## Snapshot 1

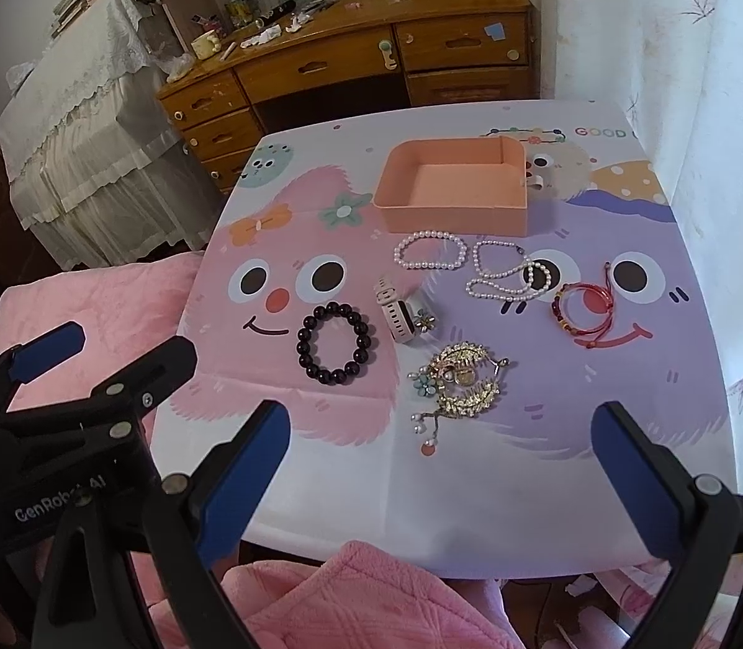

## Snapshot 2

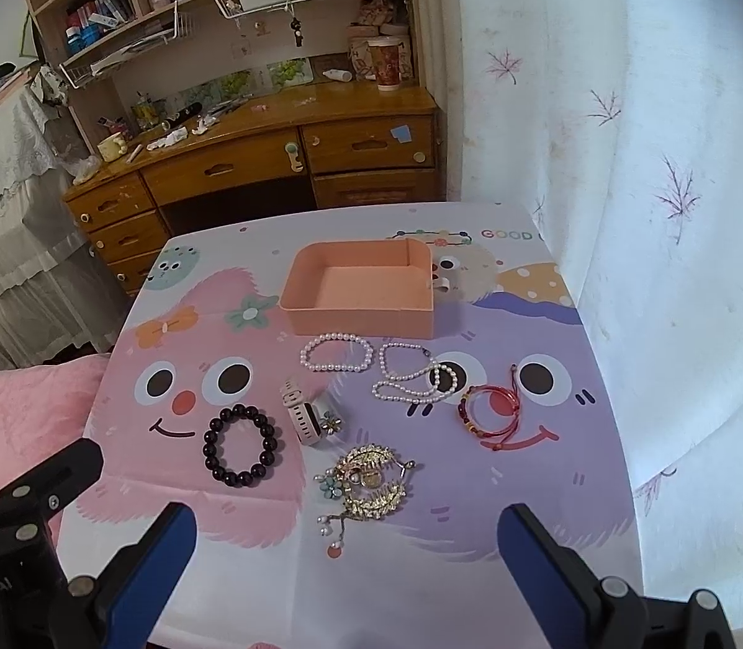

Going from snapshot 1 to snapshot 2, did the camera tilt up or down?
up

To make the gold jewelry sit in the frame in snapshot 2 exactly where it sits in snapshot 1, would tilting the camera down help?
yes

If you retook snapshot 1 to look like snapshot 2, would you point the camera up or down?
up

